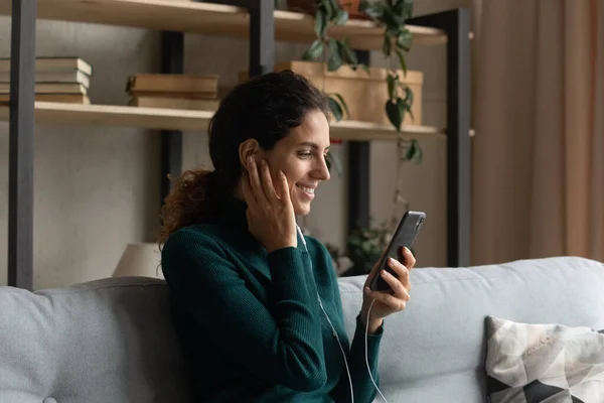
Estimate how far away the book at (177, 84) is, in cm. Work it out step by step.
Endpoints: (126, 85), (218, 87)
Actual span ≈ 25.2 cm
Apparent span = √((218 − 126)² + (87 − 85)²) = 92 px
Focal length ≈ 930 px
Distance from the camera = focal length × actual span / apparent span = 930 × 25.2 / 92 = 254.7 cm
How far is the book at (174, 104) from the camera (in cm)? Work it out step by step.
Endpoints: (130, 101), (218, 105)
Actual span ≈ 24.1 cm
Apparent span = √((218 − 130)² + (105 − 101)²) = 88 px
Distance from the camera = focal length × actual span / apparent span = 930 × 24.1 / 88 = 254.7 cm
